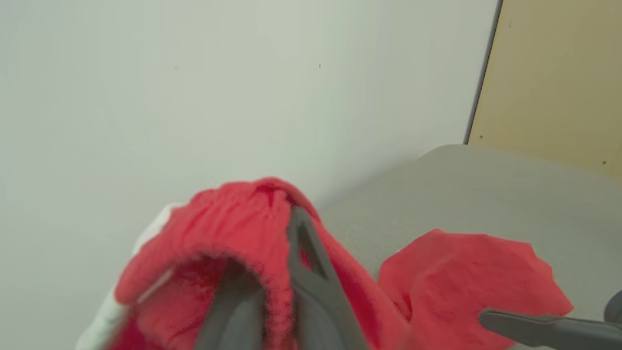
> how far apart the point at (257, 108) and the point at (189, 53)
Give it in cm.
Best guess: 16.6 cm.
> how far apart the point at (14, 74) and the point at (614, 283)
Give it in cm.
Best guess: 78.9 cm.
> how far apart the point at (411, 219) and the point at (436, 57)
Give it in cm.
Best guess: 75.7 cm.
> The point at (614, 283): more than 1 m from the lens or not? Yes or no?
no
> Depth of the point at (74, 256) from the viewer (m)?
The camera is 0.456 m from the point at (74, 256).
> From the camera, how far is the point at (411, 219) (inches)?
It's about 27.5 in away.
